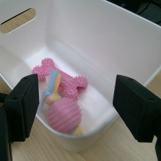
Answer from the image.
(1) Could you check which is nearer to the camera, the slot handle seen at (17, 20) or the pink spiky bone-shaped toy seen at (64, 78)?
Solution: The pink spiky bone-shaped toy
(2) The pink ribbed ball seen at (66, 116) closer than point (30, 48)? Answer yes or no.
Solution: Yes
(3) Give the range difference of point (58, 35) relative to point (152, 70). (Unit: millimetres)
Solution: Approx. 142 millimeters
